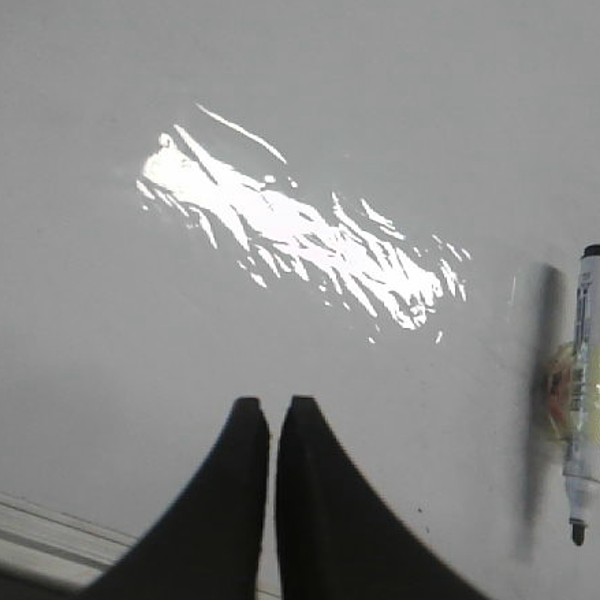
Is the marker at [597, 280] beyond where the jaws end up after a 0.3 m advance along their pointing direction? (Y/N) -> N
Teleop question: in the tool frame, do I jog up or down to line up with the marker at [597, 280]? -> down
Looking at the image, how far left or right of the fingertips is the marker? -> 0.146 m right
